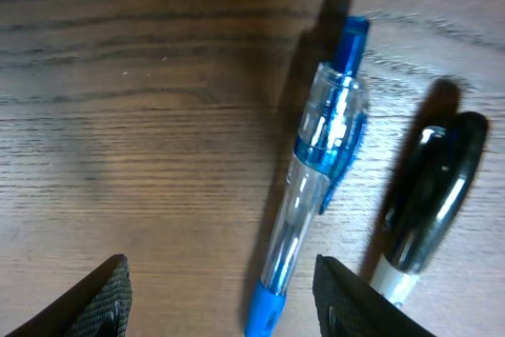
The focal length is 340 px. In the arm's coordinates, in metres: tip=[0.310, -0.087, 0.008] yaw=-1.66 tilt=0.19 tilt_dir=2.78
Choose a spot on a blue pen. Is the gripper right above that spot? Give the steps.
Blue pen: at (330, 130)
Where the gripper would land: (227, 218)
Offset right in the image: about 0.023 m
Offset up in the image: about 0.041 m
Image right, in the arm's axes = (cos(yaw), sin(yaw)) = (cos(-1.66), sin(-1.66)) = (-0.089, -0.996)
Image up, in the arm's axes = (-sin(yaw), cos(yaw)) = (0.996, -0.089)
Move = offset right * image right + offset up * image up = 0.023 * (-0.089, -0.996) + 0.041 * (0.996, -0.089) = (0.039, -0.027) m
Goal = tip + move = (0.310, -0.087) + (0.039, -0.027) = (0.349, -0.114) m
Length of the move = sqrt(0.039^2 + (-0.027)^2) = 0.047 m
Lined up (within 0.02 m)? 0.047 >= 0.02, so no
